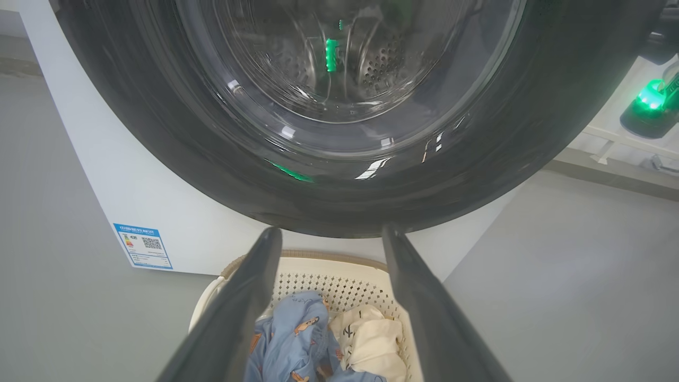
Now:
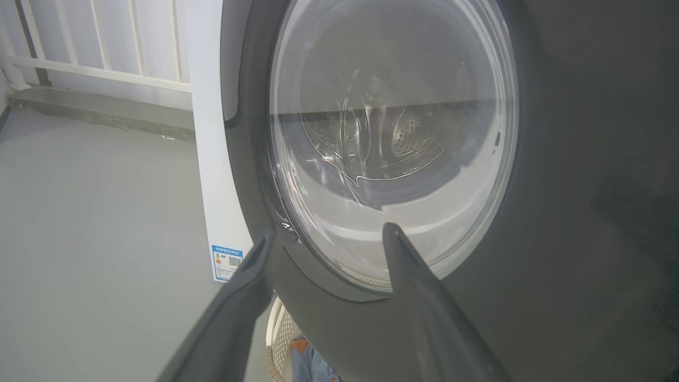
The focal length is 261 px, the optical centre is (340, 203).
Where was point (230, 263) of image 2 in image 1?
[146, 246]
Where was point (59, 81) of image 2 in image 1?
out of view
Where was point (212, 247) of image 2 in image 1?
[115, 226]
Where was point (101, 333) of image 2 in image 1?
out of view
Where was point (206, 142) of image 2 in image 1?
[56, 65]
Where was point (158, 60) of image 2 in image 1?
out of view
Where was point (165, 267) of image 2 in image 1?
[67, 253]
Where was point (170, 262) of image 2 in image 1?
[74, 246]
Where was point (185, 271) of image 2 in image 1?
[95, 256]
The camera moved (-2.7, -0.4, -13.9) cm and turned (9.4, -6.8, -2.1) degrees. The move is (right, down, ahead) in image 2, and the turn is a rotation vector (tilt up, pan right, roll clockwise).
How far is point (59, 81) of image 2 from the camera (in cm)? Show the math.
Match in image 1: out of view, so can't triangulate
Estimated depth ≈ 132.2 cm
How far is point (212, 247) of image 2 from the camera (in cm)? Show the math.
Match in image 1: (115, 226)
Lens distortion: too large to triangulate
Estimated depth ≈ 56.3 cm
